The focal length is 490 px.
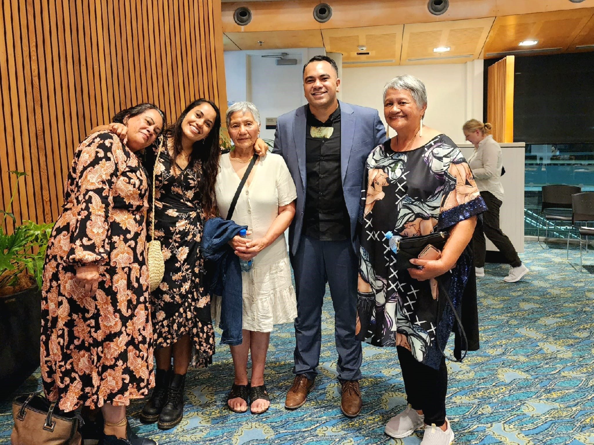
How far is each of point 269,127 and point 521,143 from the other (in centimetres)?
417

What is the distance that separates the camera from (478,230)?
16.5 ft

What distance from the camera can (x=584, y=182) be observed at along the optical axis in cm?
891

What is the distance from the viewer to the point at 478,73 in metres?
9.07

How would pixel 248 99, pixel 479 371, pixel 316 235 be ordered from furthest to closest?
pixel 248 99 → pixel 479 371 → pixel 316 235

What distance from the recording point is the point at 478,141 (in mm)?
5676

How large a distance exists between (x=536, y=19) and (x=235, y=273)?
6.16 m

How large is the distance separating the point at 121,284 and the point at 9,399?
154 centimetres

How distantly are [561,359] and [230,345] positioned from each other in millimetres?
2294

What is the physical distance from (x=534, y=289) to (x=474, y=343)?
3501 mm

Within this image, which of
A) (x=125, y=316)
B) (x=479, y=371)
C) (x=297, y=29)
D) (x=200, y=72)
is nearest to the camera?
(x=125, y=316)

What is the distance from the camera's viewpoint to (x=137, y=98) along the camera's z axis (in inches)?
183

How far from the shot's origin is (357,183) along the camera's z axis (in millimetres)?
2570

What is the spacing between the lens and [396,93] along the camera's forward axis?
2102mm

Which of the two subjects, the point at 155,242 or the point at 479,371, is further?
the point at 479,371

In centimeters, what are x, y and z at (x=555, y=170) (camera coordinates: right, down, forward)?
(471, -96, 895)

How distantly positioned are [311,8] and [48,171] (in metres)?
4.35

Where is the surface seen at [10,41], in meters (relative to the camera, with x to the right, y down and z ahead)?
(-2.20, -1.39, 3.76)

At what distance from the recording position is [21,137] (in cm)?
388

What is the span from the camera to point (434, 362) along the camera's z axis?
210 centimetres

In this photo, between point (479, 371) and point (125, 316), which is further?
point (479, 371)

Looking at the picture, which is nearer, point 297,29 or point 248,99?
point 297,29

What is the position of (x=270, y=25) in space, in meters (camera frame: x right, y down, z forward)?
(-0.37, -2.77, 6.90)
